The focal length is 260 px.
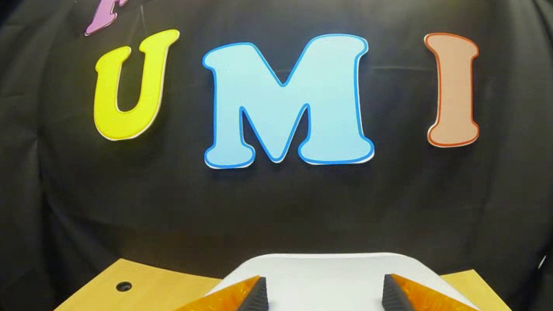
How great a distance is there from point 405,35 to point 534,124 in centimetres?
42.8

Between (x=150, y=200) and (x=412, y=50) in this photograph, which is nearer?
(x=412, y=50)

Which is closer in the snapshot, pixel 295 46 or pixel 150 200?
pixel 295 46

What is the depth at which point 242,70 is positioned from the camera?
480 millimetres

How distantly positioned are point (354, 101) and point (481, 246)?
1.870ft

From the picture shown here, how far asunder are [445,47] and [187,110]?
0.592m

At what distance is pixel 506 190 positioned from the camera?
423 millimetres

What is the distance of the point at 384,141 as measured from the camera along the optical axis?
1.497ft

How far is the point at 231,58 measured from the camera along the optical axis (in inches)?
19.06

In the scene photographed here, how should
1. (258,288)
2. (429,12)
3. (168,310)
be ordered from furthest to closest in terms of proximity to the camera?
(168,310)
(429,12)
(258,288)

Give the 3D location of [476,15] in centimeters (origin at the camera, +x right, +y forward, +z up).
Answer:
(46.8, 37.2, 43.0)

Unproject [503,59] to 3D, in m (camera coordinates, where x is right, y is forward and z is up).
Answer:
(0.542, 0.375, 0.302)

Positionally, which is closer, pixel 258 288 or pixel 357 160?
pixel 258 288

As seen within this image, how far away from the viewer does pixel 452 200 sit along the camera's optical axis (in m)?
0.468

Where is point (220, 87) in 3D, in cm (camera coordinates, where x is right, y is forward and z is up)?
(-12.1, 49.4, 16.1)

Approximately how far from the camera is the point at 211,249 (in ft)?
1.871

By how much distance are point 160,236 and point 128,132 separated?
319mm

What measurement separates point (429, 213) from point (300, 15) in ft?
1.936

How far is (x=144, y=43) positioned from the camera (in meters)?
0.528

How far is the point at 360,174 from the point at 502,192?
40.8 cm

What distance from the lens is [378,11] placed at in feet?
1.395

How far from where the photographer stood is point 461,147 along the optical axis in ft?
1.459

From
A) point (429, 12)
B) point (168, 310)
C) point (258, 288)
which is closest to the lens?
point (258, 288)
